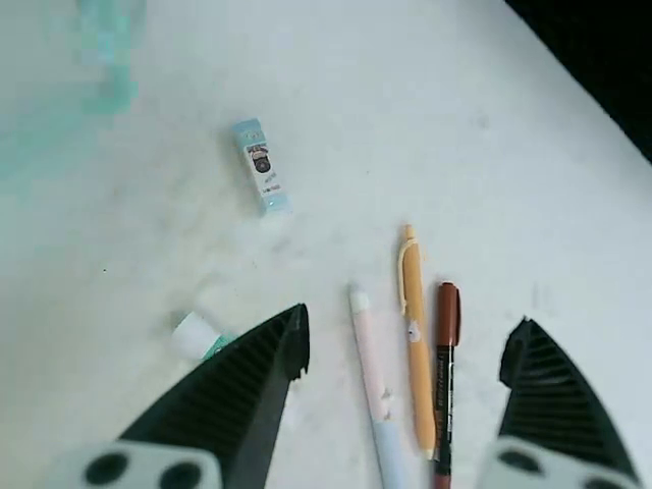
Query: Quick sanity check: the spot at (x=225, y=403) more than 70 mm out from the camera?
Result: Yes.
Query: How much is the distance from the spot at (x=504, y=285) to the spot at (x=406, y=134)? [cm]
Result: roughly 13.0 cm
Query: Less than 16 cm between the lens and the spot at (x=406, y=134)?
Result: No.
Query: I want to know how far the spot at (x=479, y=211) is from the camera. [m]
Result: It's 0.338 m away.
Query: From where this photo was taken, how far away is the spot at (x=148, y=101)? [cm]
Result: The depth is 29.4 cm.
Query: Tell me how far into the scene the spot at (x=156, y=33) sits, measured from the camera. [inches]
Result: About 12.1 in from the camera.
